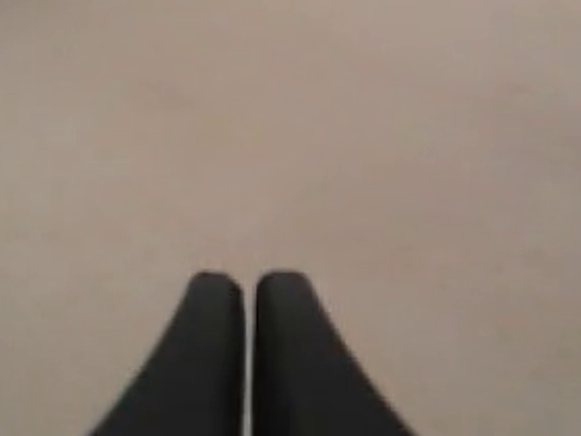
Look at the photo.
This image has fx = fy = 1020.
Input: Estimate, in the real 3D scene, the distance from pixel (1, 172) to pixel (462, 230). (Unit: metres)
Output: 0.312 metres
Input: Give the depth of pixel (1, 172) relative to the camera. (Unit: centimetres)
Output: 65.6 centimetres
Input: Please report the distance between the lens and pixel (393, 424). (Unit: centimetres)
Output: 8.5 centimetres
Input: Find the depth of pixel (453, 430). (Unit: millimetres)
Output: 407 millimetres
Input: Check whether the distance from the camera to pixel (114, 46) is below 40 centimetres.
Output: nope
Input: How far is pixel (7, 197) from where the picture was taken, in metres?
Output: 0.627 metres
